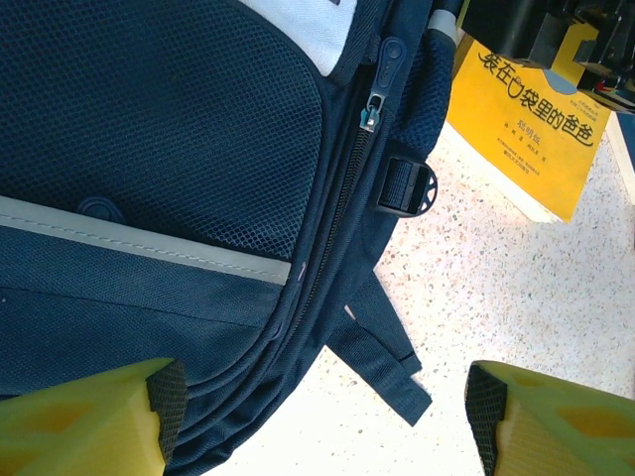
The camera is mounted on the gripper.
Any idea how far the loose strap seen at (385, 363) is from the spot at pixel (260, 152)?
about 16.7 cm
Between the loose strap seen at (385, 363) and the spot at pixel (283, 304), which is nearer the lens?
the spot at pixel (283, 304)
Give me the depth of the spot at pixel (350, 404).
about 25.4 cm
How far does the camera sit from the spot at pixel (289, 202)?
about 15.7 cm
